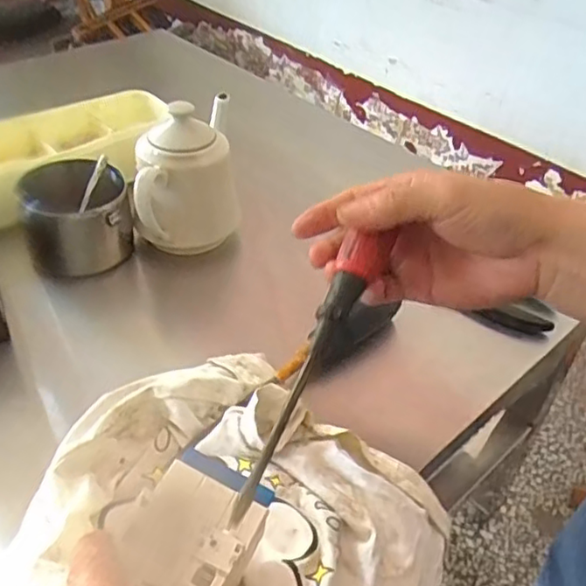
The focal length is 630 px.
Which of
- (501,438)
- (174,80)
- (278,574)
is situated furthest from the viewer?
(174,80)

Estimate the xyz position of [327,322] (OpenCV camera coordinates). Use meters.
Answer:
(0.019, 0.016, 0.340)

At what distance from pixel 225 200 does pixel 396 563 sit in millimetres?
339

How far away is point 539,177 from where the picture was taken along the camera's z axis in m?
1.210

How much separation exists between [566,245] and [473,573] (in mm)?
618

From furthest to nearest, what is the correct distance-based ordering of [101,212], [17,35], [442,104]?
[17,35], [442,104], [101,212]

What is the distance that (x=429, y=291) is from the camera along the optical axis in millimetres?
389

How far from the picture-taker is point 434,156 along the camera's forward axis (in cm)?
142.6

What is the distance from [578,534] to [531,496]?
34.2cm

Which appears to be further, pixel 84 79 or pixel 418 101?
pixel 418 101

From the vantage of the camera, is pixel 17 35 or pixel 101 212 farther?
pixel 17 35

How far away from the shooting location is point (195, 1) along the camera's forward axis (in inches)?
76.89

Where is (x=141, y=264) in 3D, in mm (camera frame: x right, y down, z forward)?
(-140, -26, 577)

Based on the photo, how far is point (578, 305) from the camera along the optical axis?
1.186 feet

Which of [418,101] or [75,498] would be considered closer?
[75,498]

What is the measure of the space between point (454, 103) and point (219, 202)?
0.943 meters

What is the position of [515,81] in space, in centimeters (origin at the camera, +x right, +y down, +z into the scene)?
(43.0, -40.8, 120.9)

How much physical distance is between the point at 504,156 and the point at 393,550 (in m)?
1.063

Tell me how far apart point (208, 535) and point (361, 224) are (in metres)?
0.182

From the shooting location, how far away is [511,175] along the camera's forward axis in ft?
4.177

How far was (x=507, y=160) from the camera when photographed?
1266mm

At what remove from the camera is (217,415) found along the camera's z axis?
0.426 metres

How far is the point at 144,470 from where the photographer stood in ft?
1.281
